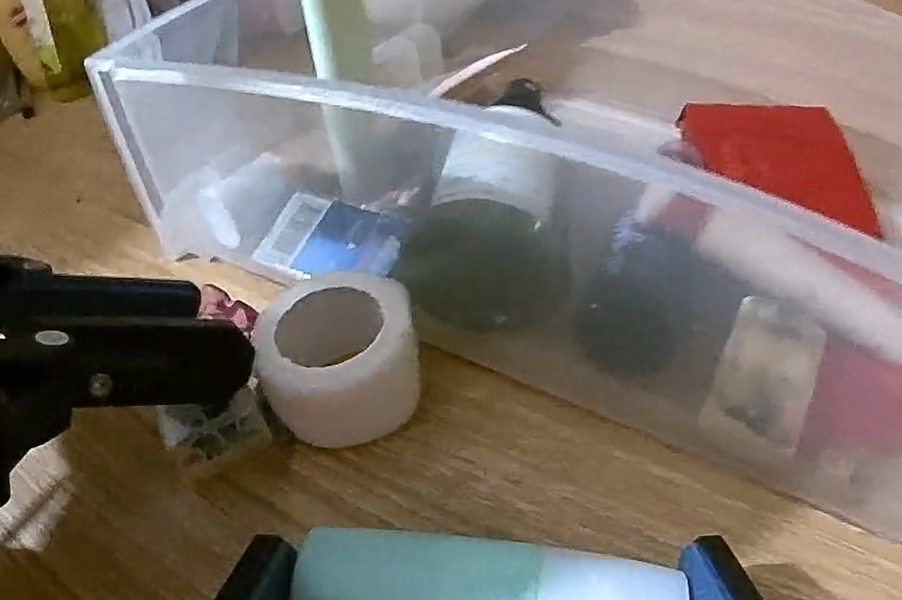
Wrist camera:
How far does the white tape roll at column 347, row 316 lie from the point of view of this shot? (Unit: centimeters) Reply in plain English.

The range from the camera to the white tape roll at column 347, row 316 is 15.6 centimeters.

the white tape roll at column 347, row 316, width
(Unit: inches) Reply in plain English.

To grasp the white tape roll at column 347, row 316, the gripper must open about 1.5 inches.

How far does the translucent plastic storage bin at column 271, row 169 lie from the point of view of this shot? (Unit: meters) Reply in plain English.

The translucent plastic storage bin at column 271, row 169 is at a depth of 0.145 meters.

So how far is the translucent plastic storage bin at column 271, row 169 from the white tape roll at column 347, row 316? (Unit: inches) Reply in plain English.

From the translucent plastic storage bin at column 271, row 169 to the white tape roll at column 347, row 316 it is 1.6 inches.

